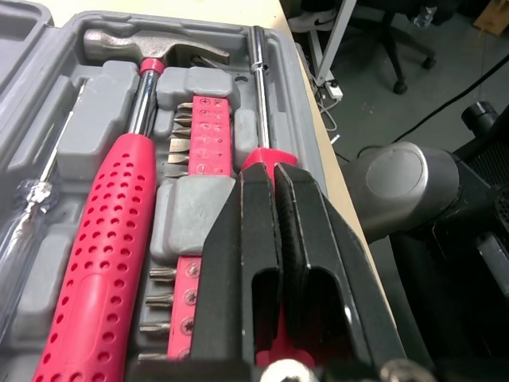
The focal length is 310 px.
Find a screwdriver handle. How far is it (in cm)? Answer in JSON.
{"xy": [85, 348], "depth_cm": 7.6}
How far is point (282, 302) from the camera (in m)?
0.070
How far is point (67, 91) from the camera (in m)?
0.133
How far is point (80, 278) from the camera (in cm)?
8.5
